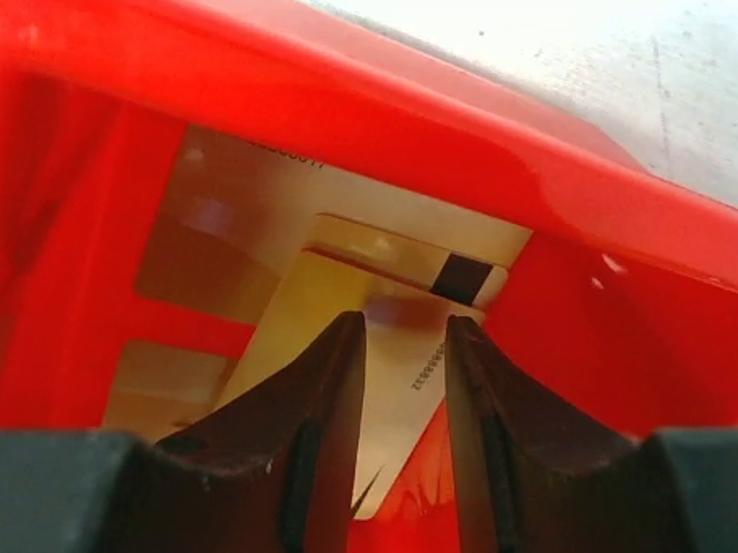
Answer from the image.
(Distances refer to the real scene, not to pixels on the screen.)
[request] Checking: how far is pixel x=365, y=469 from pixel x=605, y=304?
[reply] 94 mm
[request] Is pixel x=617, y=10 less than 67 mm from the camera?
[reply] nope
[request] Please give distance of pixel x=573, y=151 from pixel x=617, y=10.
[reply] 87 mm
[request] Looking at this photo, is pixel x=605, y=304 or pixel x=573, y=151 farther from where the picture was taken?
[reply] pixel x=605, y=304
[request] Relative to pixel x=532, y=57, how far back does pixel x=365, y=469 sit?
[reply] 41 mm
